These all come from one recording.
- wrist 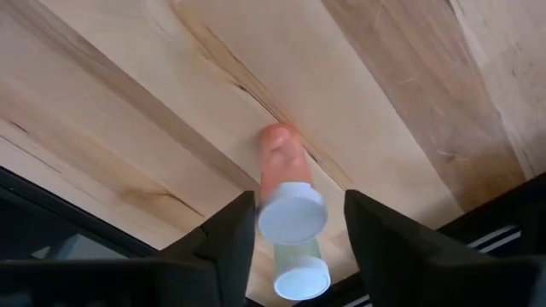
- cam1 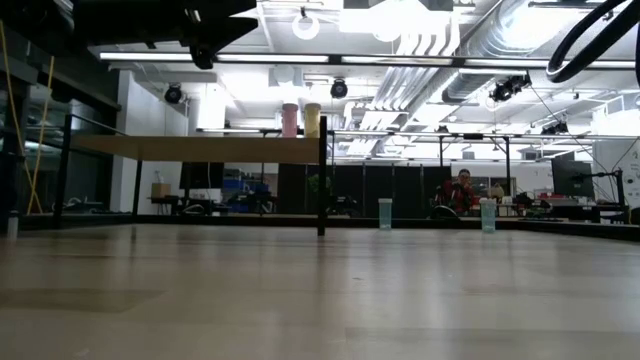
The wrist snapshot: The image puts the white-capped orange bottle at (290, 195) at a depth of 99 millimeters.
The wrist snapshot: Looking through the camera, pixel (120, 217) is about 183 millimeters away.
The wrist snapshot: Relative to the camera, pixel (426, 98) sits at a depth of 149 millimeters.
